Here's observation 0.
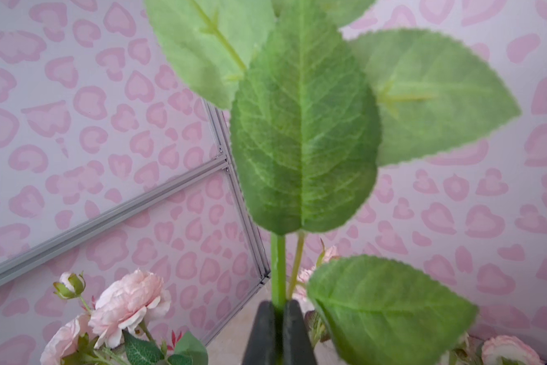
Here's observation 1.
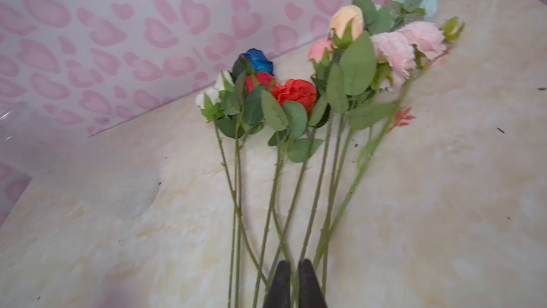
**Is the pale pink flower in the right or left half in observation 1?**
Right.

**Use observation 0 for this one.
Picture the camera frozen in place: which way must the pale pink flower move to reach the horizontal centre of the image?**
Right.

